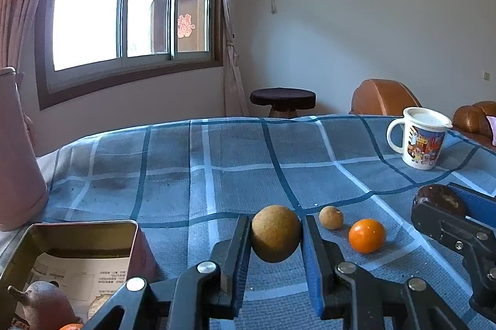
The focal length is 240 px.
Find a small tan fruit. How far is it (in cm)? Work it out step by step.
Position in the image: (332, 219)
Endpoints: (331, 206), (331, 230)
Span in the image = 230 - 206 = 24 px
Actual span: about 2.6 cm
Depth = focal length * actual span / span in the image = 240 * 2.6 / 24 = 26.0 cm
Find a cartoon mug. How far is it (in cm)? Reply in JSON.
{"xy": [426, 127], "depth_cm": 33.9}
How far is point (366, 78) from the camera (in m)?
2.24
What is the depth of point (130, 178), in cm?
31.0
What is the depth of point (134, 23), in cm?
117.9
